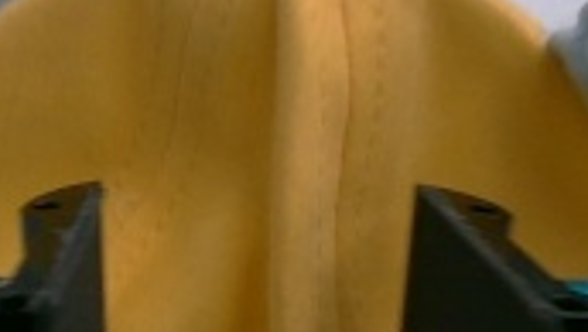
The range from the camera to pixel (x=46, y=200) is 9.2 cm.
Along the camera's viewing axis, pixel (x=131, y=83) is 11.9 cm out.
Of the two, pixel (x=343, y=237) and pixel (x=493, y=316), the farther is pixel (x=343, y=237).
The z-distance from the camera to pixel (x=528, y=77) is 12.0 cm.
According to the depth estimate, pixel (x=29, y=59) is 11.7 cm from the camera.
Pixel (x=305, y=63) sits 10.6 cm from the camera.
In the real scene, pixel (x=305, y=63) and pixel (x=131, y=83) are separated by 3.1 cm, point to point.
